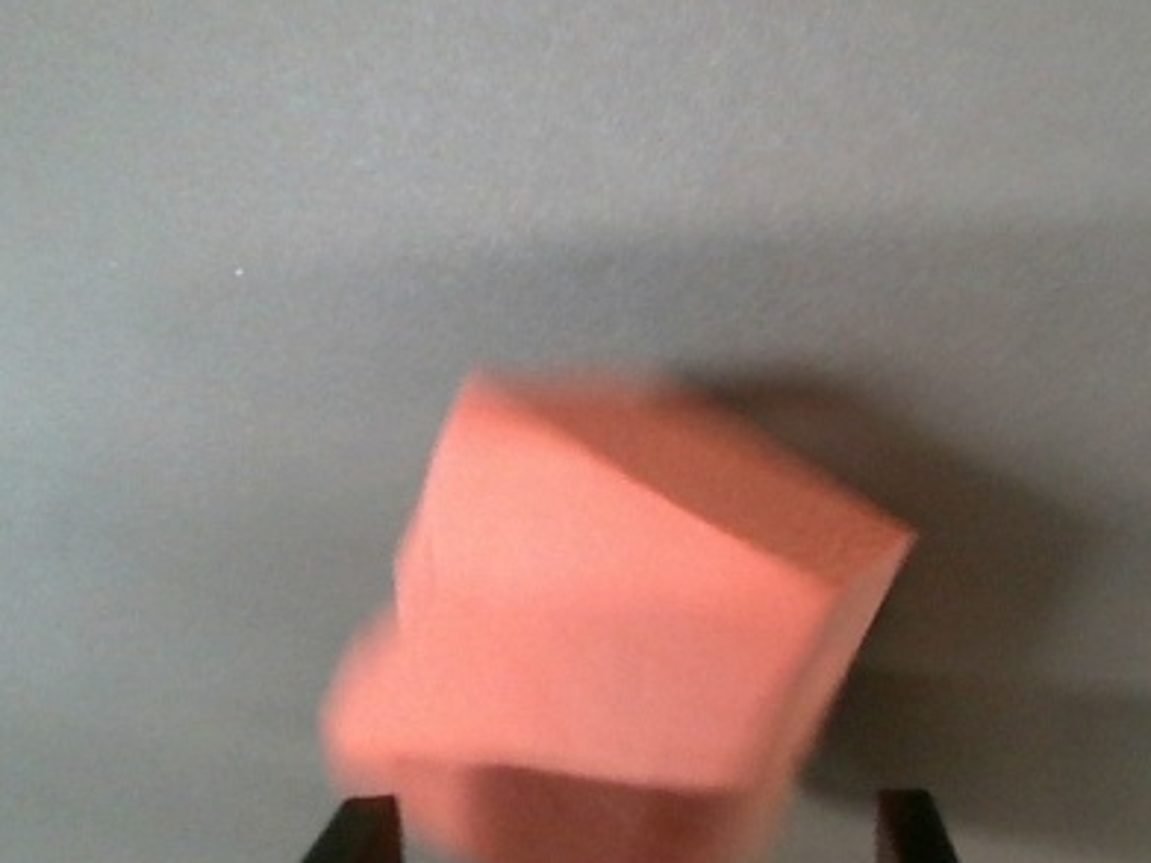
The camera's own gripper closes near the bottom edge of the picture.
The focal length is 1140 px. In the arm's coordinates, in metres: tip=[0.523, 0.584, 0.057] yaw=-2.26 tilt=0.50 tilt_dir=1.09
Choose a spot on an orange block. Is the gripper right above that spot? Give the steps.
Orange block: pixel (593, 687)
Where the gripper would land: (638, 840)
Error right in the image ≈ 0.001 m
Error up in the image ≈ 0.029 m
Image right, in the arm's axes = (cos(yaw), sin(yaw)) = (cos(-2.26), sin(-2.26)) = (-0.636, -0.772)
Image up, in the arm's axes = (-sin(yaw), cos(yaw)) = (0.772, -0.636)
Move = error right * image right + error up * image up = 0.001 * (-0.636, -0.772) + 0.029 * (0.772, -0.636) = (0.022, -0.019) m
New position = tip + move = (0.523, 0.584) + (0.022, -0.019) = (0.545, 0.565) m
Distance to move = sqrt(0.022^2 + (-0.019)^2) = 0.029 m
Lined up (within 0.02 m)? 0.029 >= 0.02, so no
